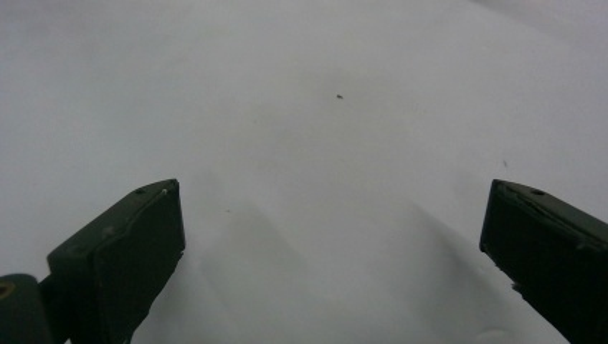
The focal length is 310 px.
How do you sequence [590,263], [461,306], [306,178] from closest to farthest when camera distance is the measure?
1. [590,263]
2. [461,306]
3. [306,178]

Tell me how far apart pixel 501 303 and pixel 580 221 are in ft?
0.16

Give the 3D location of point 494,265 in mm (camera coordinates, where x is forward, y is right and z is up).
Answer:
(104, 64, -32)

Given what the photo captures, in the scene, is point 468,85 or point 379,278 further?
point 468,85

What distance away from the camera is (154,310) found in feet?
0.32

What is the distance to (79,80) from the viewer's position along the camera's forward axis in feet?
0.46

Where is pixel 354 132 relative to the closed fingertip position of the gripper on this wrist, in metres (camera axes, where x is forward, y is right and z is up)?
(0.016, 0.012, 0.023)

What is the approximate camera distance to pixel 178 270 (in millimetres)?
103

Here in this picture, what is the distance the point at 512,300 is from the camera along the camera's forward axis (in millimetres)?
100

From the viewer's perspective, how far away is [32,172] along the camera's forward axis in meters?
0.12

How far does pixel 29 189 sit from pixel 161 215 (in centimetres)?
8.0

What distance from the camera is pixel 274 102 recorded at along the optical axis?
0.445ft

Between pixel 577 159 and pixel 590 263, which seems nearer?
pixel 590 263

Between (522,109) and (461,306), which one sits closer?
(461,306)

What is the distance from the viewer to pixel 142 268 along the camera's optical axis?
67 millimetres

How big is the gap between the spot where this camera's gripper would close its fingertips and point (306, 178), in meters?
0.01

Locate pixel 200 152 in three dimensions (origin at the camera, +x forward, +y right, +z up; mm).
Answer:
(124, -41, 8)

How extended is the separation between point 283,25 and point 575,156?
0.466 feet

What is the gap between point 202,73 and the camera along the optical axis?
5.63 inches

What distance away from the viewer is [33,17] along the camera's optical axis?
0.528ft

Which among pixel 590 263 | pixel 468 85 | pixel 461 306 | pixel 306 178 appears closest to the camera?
pixel 590 263

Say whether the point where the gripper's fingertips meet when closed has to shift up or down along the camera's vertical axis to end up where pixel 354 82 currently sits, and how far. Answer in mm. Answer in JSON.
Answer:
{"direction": "up", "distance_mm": 47}

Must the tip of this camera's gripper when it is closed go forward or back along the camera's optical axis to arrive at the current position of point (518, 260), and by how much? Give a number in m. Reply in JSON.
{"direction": "back", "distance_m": 0.039}

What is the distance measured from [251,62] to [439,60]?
0.09 m

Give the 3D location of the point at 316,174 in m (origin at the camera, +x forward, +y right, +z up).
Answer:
(0.120, 0.005, -0.001)

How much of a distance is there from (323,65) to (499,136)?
8.2cm
